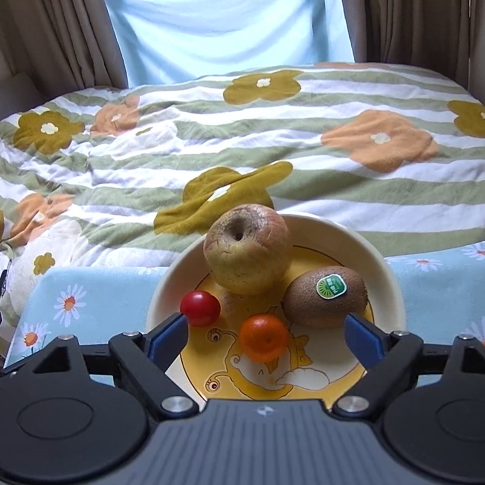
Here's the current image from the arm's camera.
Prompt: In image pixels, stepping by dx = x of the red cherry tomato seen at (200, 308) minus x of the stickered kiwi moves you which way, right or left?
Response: Left

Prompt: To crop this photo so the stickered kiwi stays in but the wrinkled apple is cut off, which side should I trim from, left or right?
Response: Left

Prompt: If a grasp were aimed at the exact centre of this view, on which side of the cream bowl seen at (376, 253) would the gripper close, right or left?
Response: Left

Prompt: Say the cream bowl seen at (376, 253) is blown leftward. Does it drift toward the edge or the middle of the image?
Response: The middle

